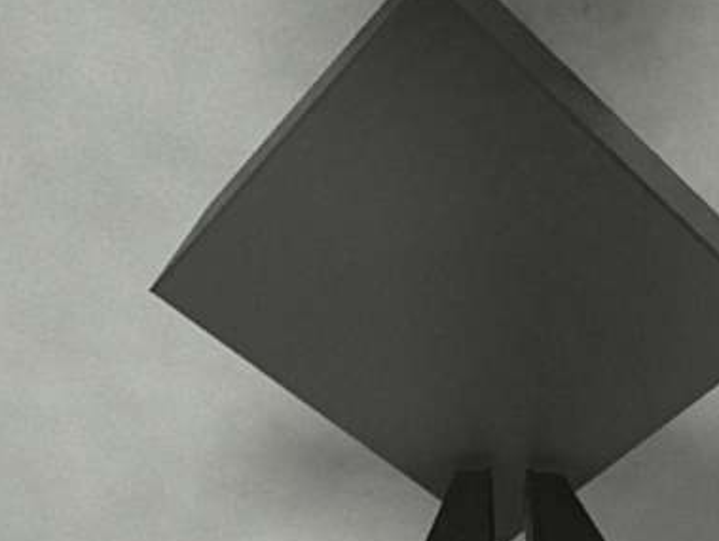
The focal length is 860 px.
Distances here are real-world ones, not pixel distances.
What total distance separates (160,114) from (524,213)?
0.229 ft

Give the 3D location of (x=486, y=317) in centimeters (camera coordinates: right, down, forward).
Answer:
(1.8, 0.7, 12.4)

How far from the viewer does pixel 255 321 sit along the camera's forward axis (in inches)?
5.08

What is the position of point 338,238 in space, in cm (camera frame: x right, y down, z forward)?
(-0.3, -0.4, 12.1)

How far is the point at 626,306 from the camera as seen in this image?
4.74 inches

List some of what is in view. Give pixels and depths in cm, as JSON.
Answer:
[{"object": "box", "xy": [471, 255], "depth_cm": 12.0}]

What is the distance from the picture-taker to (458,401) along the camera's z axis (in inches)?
5.17

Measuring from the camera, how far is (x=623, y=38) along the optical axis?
136 millimetres

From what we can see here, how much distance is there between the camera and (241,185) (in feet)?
0.393

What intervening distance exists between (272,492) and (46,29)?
0.102m

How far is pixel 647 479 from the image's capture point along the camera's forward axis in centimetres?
17.6

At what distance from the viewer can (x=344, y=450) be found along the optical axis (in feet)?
0.596

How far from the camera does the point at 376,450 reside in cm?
13.8
